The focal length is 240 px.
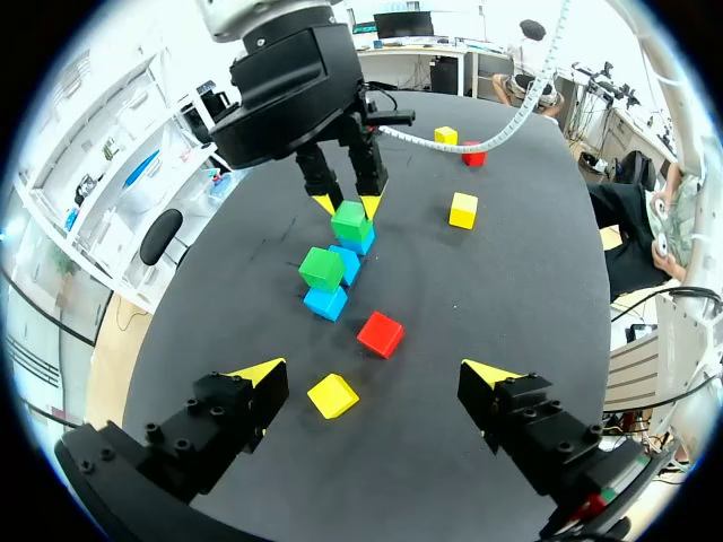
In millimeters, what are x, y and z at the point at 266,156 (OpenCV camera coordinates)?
(-51, -58, 96)

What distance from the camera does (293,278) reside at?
0.284 meters

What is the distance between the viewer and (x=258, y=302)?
0.277 m

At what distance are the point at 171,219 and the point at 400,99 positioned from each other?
1.088 metres

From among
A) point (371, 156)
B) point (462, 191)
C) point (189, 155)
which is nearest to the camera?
point (371, 156)

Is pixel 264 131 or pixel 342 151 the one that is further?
pixel 342 151

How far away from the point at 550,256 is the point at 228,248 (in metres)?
0.469

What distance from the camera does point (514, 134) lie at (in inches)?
14.94

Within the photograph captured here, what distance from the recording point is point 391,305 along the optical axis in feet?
0.809

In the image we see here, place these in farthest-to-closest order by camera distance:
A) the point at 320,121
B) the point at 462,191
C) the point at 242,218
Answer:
the point at 242,218, the point at 462,191, the point at 320,121

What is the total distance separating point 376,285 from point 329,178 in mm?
123

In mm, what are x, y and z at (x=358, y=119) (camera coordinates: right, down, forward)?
(-9, -104, 133)

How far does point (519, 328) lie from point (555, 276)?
90 millimetres

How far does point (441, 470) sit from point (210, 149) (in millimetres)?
1754

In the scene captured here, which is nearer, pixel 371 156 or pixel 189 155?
pixel 371 156

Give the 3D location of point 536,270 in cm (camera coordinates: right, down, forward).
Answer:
(19.5, -0.7, 23.5)

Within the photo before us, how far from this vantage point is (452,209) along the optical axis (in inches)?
10.31

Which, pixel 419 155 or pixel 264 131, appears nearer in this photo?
pixel 264 131

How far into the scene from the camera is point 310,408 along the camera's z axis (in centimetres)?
20.6

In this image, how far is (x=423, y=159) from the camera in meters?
0.359

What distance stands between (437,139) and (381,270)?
27.7 cm

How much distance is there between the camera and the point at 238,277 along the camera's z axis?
30.1cm

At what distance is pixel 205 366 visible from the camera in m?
0.242
